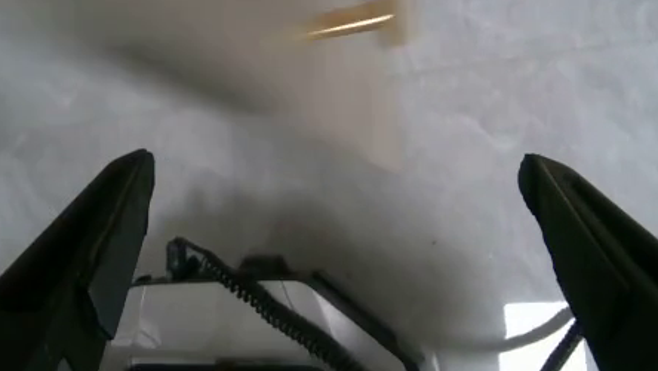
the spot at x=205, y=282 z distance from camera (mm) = 585
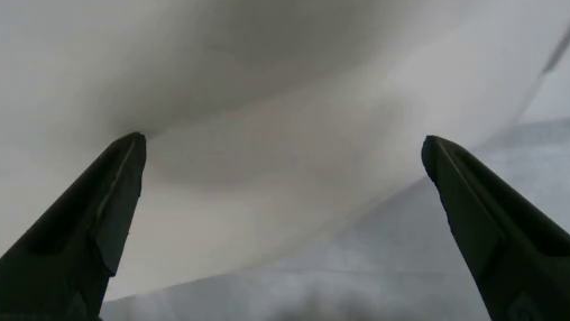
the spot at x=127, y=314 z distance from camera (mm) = 879
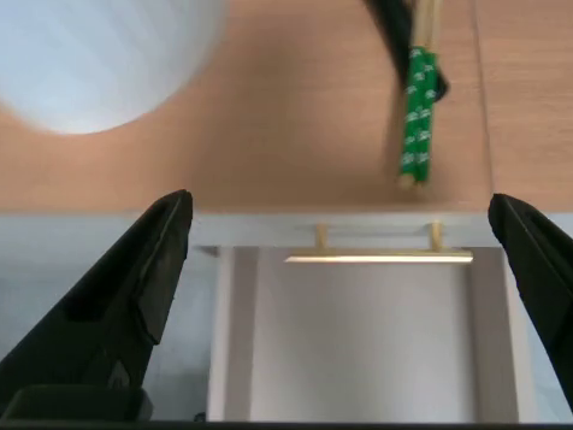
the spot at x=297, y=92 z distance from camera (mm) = 235
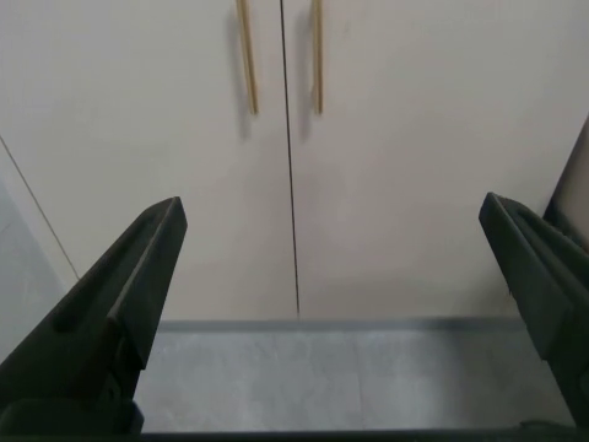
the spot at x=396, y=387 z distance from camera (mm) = 803
